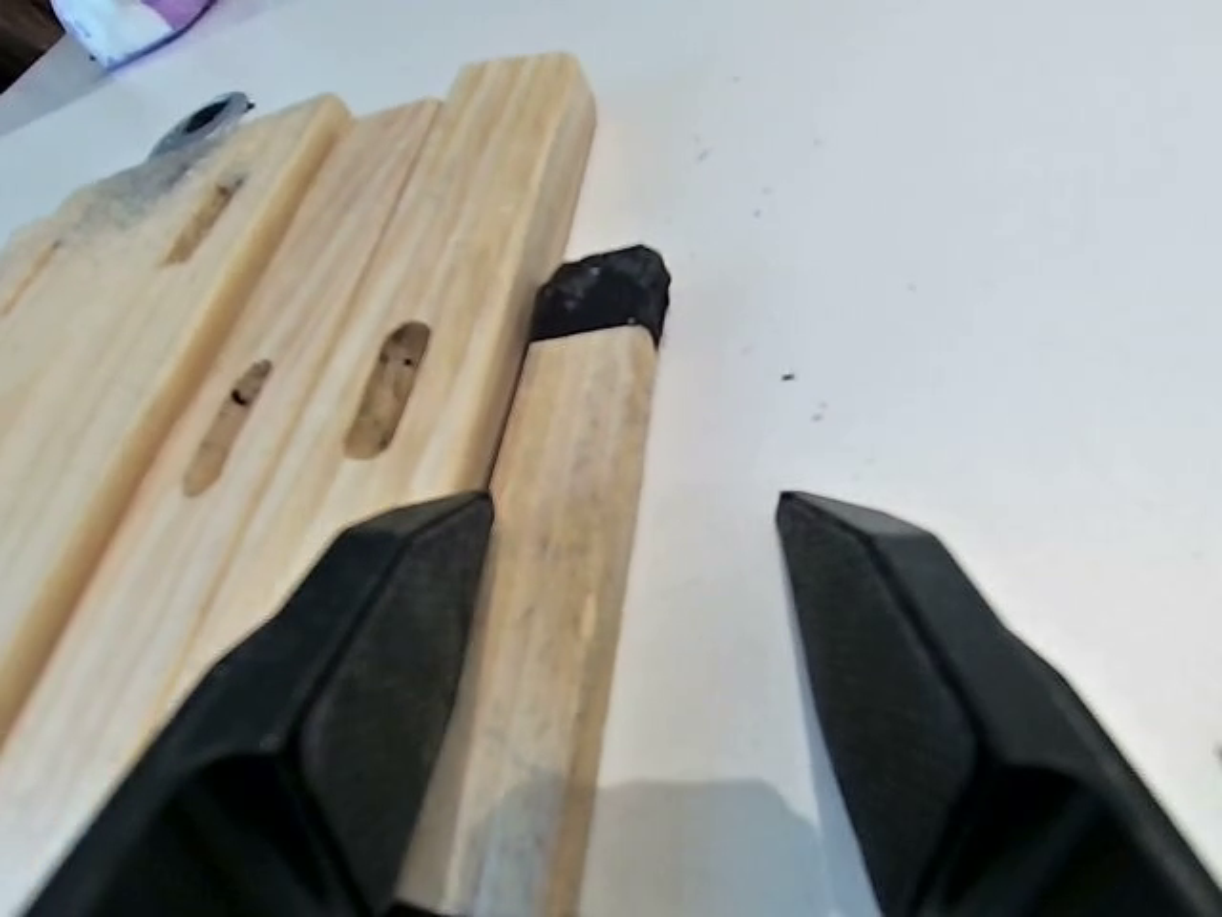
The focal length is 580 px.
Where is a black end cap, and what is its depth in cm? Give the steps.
Position in the image: (604, 295)
Endpoints: (541, 290), (667, 296)
Size in pixels = sqrt((667 - 541)^2 + (296 - 290)^2) = 126 px
True size ≈ 2.8 cm
Distance from the camera = focal length * true size / size in pixels = 580 * 2.8 / 126 = 12.9 cm
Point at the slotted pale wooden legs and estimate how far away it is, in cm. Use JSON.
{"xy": [384, 365], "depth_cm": 11.8}
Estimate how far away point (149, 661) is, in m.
0.099
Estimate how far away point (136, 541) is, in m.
0.114
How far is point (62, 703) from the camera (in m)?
0.101
